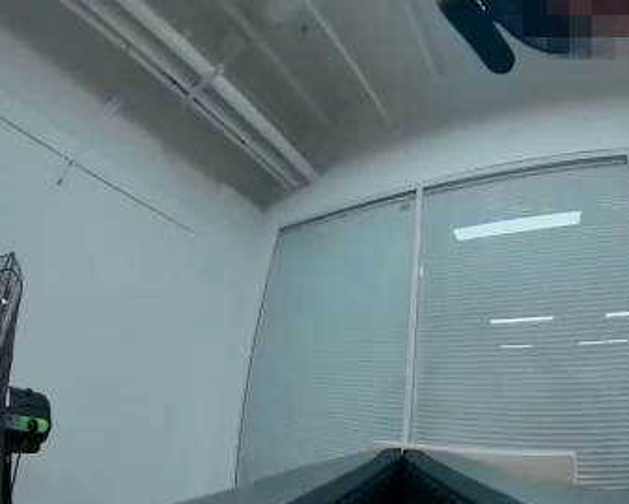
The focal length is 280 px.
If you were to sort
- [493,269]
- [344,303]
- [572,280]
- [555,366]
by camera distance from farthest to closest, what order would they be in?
[344,303]
[493,269]
[572,280]
[555,366]

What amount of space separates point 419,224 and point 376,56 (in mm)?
1599

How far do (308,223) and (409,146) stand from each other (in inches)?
33.00

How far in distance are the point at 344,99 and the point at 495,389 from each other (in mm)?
2540

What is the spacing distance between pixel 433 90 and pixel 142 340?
249.4 centimetres

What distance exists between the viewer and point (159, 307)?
161.6cm

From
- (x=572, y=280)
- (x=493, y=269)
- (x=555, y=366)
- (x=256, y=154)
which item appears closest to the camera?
(x=555, y=366)

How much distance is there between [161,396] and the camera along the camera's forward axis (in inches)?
56.06

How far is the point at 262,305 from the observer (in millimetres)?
1909

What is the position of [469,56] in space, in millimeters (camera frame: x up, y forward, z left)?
(1579, 1818, -1055)

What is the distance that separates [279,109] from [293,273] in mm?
1584

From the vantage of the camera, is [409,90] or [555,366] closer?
[555,366]

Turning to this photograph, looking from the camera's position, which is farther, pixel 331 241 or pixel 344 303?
pixel 331 241

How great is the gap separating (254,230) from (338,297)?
3.592ft

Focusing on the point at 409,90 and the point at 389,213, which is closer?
the point at 389,213

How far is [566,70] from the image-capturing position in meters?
1.295

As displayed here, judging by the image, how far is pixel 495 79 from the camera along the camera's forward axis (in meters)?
1.621

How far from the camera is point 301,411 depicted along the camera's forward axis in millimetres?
1320

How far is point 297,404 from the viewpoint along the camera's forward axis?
135.7 cm

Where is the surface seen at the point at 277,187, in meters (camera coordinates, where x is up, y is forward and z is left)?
(0.547, 2.520, 0.323)

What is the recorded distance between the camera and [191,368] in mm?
1603

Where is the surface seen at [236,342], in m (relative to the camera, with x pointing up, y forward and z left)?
(-0.582, 1.874, 0.541)

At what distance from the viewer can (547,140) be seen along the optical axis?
1140mm
